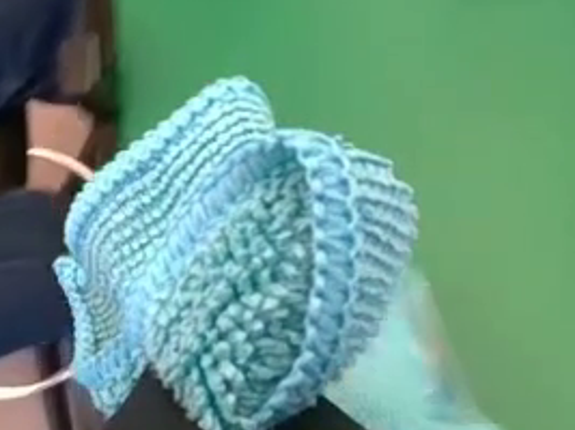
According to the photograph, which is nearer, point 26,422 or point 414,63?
point 414,63

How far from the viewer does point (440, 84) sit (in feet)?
1.617

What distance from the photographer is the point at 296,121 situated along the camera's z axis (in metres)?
0.498

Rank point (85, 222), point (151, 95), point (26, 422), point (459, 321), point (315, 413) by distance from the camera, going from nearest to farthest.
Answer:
point (315, 413) < point (85, 222) < point (459, 321) < point (151, 95) < point (26, 422)

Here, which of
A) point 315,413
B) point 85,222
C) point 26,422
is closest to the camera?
point 315,413

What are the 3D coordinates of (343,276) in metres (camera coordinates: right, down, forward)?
(0.006, 0.007, 0.084)

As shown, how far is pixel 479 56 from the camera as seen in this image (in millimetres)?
495

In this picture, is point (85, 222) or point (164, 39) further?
point (164, 39)

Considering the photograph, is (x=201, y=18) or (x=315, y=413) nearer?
(x=315, y=413)

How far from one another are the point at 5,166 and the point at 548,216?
56.6cm

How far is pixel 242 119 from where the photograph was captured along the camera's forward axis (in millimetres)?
98

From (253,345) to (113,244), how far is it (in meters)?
0.030

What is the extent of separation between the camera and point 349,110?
49.6cm

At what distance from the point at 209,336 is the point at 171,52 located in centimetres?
47.1

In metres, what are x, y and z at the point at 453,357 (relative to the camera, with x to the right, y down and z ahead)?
(0.098, 0.088, 0.448)

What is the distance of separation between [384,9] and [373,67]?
0.043 metres

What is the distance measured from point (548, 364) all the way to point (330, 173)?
1.294ft

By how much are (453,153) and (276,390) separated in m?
0.417

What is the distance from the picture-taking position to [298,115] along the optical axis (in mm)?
500

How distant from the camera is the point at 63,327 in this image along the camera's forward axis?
658mm

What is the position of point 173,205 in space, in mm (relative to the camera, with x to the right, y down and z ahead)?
(-16, -1, 96)

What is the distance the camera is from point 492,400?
44.0cm

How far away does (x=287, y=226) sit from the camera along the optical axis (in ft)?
0.285
